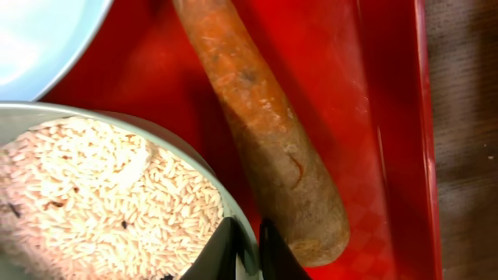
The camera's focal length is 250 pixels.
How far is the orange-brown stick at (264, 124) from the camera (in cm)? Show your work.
True size ≈ 2.3 cm
Edges: (235, 140), (293, 109)
Size in pixels = √((293 − 235)² + (140 − 109)²) = 66 px
Depth = focal length × true size ÷ size in pixels = 250 × 2.3 ÷ 66 = 8.7 cm
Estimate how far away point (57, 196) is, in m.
0.10
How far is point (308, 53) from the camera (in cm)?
10.3
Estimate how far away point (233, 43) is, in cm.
8.0
